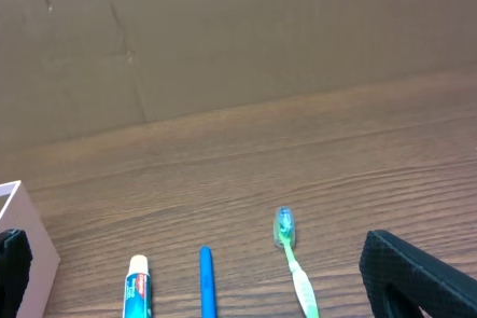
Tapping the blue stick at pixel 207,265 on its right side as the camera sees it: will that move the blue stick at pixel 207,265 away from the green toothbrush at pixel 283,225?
yes
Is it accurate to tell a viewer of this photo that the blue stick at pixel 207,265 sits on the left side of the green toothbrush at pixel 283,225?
yes
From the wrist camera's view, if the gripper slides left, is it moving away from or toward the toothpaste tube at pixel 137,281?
toward
